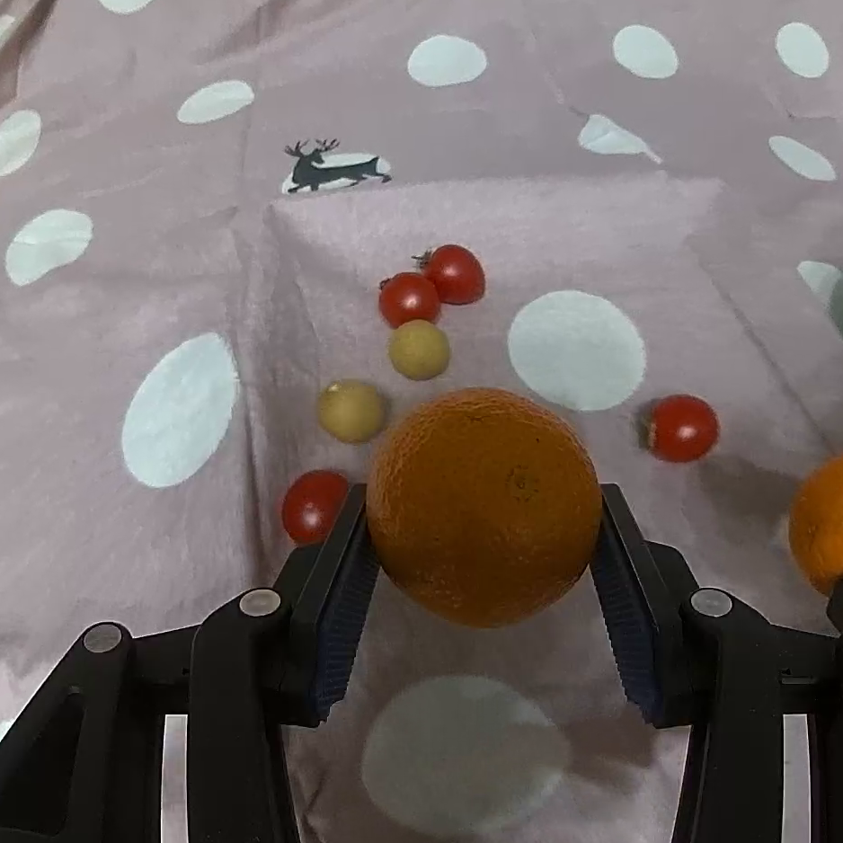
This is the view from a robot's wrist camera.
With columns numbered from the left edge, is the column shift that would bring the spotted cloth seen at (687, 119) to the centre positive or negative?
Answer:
negative
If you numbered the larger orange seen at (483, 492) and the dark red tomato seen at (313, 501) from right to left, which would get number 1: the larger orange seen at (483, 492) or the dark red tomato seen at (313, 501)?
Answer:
the larger orange
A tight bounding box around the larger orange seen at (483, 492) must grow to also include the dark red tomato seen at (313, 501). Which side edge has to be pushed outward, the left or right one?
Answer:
left
